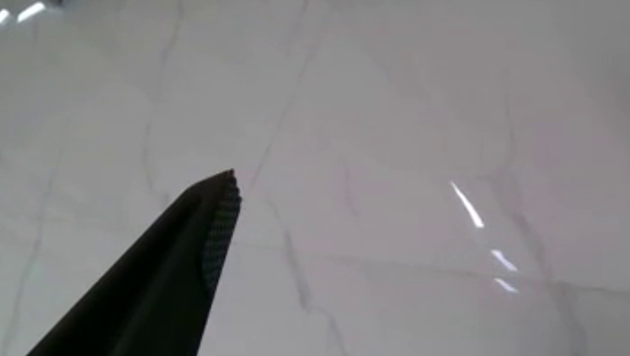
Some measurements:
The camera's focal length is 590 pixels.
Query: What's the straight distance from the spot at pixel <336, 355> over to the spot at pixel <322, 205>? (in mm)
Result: Around 292 mm, point to point.
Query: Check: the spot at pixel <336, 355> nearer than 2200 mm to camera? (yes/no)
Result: yes
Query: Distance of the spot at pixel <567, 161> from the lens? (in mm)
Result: 892 mm from the camera.
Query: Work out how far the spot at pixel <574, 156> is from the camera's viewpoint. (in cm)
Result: 89.0 cm.
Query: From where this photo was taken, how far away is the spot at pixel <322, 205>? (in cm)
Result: Approximately 110.8 cm.
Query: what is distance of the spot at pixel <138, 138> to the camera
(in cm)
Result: The spot at pixel <138, 138> sits about 151.9 cm away.
